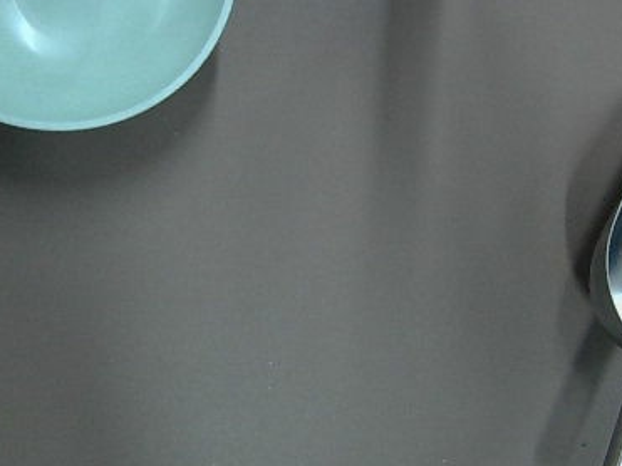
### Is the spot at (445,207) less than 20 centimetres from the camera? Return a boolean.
False

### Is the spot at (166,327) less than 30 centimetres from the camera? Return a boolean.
False

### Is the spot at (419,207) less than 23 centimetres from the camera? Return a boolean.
False

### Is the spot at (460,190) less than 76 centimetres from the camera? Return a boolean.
True

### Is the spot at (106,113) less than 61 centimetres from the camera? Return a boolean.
True

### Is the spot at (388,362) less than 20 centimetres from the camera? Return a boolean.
False

